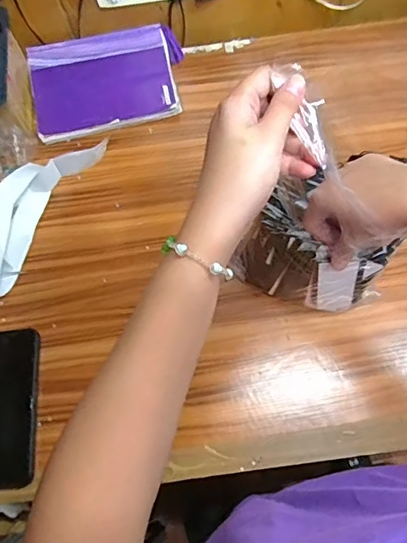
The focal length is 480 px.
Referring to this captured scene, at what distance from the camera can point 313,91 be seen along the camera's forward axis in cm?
71.6

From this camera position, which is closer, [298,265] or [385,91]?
[298,265]

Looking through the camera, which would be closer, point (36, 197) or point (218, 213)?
point (218, 213)

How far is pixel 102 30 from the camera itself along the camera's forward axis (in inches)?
28.52

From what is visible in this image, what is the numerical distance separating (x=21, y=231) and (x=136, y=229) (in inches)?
6.02

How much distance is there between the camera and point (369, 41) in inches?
28.11

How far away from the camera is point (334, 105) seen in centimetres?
72.0

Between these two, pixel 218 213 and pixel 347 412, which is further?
pixel 347 412

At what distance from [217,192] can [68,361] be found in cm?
36.8

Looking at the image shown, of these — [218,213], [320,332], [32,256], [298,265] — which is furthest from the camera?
[32,256]

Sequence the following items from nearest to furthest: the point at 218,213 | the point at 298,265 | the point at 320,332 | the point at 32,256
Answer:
the point at 218,213
the point at 298,265
the point at 320,332
the point at 32,256

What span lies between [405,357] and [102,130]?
0.502 meters

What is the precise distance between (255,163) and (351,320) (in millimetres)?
336

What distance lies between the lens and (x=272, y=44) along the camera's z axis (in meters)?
0.736

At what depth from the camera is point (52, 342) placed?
589 mm

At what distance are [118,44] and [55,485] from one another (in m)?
0.640

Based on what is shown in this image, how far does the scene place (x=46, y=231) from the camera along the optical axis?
2.125ft

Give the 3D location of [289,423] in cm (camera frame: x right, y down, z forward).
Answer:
(9.6, 16.8, 53.3)

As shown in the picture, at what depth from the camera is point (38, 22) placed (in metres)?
0.704

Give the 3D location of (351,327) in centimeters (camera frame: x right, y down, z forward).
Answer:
(17.8, 6.7, 56.9)

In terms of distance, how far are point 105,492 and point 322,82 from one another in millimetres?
647

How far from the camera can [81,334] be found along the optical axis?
1.945ft

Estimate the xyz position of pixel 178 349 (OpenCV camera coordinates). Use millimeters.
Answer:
(-15, 47, 295)
